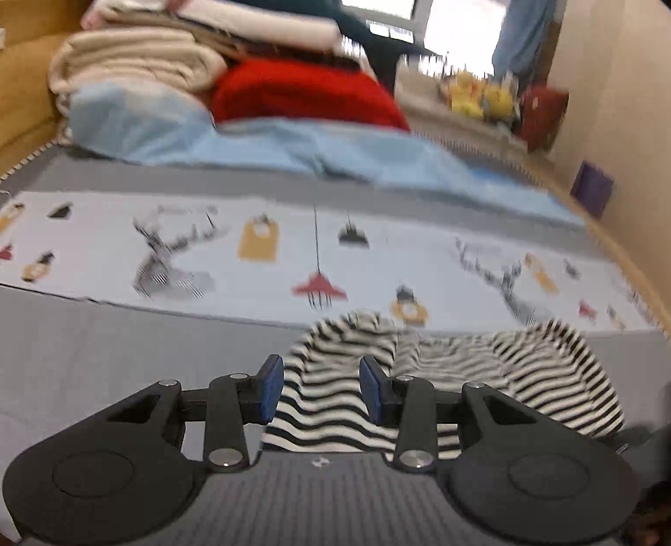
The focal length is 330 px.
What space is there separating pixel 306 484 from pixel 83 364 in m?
0.385

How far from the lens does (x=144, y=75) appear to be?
0.663 metres

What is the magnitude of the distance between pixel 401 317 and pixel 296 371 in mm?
216

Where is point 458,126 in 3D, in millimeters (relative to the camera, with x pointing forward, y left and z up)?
(1316, -572, 679)

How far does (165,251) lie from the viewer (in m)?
0.471

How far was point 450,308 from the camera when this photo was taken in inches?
19.84

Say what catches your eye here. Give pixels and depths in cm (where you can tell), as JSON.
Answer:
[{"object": "light blue blanket", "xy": [289, 149], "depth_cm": 79.7}, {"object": "red cloth", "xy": [302, 97], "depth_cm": 75.6}, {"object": "beige wall", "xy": [629, 101]}, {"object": "grey bed cover", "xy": [92, 354], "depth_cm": 30.3}, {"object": "white printed band", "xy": [289, 254]}, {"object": "black-and-white striped garment", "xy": [507, 376], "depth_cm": 33.7}]

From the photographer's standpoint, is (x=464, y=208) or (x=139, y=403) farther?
(x=464, y=208)

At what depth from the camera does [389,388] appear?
0.100m

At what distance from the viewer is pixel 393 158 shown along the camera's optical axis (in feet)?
2.723

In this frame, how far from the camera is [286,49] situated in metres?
0.764

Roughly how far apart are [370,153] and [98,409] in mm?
810

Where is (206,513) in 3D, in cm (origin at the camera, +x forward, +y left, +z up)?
(4.1, 2.2, -4.1)

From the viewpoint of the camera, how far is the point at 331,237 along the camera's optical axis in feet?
1.940

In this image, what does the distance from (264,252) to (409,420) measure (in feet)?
1.539

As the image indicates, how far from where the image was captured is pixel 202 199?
61.1cm

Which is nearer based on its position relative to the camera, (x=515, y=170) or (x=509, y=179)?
(x=509, y=179)

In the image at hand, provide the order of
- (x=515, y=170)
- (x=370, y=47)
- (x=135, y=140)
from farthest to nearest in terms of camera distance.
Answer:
1. (x=515, y=170)
2. (x=370, y=47)
3. (x=135, y=140)
